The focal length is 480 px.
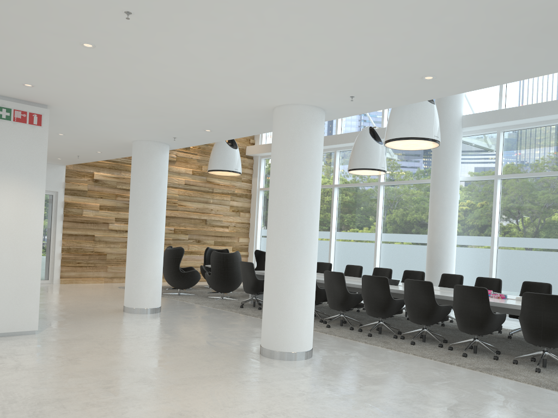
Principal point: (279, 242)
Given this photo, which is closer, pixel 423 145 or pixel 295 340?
pixel 295 340

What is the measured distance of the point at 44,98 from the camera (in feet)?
20.3

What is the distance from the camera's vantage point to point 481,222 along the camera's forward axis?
11.4 metres

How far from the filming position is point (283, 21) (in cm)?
365

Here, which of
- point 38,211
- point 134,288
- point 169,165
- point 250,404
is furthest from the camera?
point 169,165

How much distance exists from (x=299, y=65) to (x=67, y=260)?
1024 centimetres

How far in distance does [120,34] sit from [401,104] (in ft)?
10.4

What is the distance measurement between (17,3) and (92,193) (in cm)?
999

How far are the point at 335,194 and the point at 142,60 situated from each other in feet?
33.6

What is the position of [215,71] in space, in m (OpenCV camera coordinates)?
(-0.64, -1.71, 4.84)

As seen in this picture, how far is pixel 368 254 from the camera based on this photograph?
1365cm

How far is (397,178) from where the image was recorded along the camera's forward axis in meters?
13.1

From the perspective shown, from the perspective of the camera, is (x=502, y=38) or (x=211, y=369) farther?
(x=211, y=369)

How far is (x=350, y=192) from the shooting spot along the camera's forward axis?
558 inches

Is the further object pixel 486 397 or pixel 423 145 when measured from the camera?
pixel 423 145

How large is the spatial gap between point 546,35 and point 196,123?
4.75m

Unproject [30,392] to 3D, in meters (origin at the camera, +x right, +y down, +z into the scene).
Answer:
(-2.16, 1.31, 4.21)

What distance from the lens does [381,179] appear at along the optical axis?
13.3 metres

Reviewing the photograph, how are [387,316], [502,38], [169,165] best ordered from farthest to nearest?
[169,165] → [387,316] → [502,38]

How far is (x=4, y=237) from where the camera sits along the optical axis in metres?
6.22

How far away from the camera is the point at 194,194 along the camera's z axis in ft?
49.6

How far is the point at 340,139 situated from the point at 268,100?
8368 mm

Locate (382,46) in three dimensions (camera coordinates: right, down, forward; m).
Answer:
(0.86, -1.63, 4.01)
